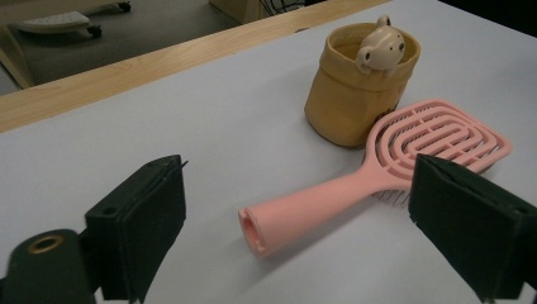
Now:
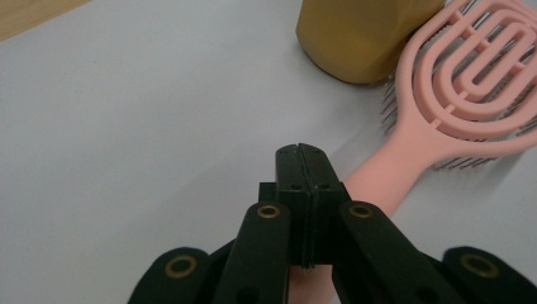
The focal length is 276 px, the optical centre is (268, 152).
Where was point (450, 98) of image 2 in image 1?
[398, 155]
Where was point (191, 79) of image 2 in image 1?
[231, 134]
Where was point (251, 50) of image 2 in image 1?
[273, 118]
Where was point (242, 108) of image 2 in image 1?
[265, 155]
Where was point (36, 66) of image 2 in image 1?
[126, 117]
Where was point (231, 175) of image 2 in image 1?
[256, 197]
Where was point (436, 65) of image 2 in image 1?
[393, 137]
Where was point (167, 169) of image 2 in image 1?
[213, 190]
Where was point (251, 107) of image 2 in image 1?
[271, 155]
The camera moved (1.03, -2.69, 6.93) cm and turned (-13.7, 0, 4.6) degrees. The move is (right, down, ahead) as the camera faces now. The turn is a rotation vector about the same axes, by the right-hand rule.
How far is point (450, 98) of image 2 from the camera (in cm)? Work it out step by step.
In image 1: (398, 155)
Lens distortion: small
With the camera's turn undone = (398, 155) rotated by (13.7, 0, -4.6) degrees = (399, 77)
Disparity in x = 399 - 450 = -51 px
Pixels from centre = 399 - 268 = 131 px
Depth = (focal length * move right - pixels from centre * move ahead) / disparity = (276 * 1.03 - 131 * 6.93) / (-51) = (284.28 - 907.83) / (-51) = -623.55 / (-51) = 12.2 cm
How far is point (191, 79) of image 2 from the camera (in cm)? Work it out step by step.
In image 1: (231, 134)
Lens distortion: small
With the camera's turn undone = (231, 134) rotated by (13.7, 0, -4.6) degrees = (225, 69)
Disparity in x = 225 - 191 = 34 px
Pixels from centre = 225 - 268 = -43 px
Depth = (focal length * move right - pixels from centre * move ahead) / disparity = (276 * 1.03 - (-43) * 6.93) / 34 = (284.28 - (-297.99)) / 34 = 582.27 / 34 = 17.1 cm
